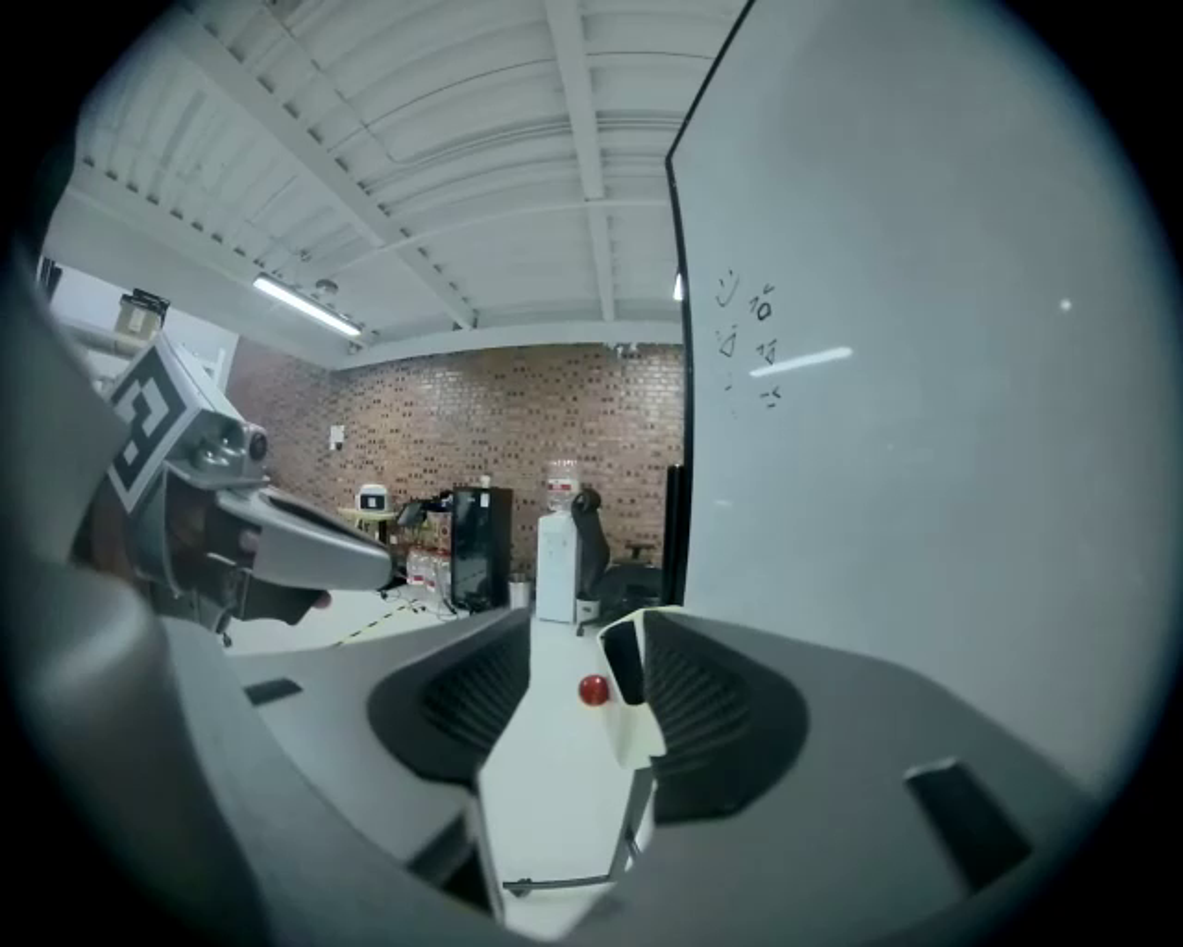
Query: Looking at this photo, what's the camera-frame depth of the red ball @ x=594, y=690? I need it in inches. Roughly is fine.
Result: 9
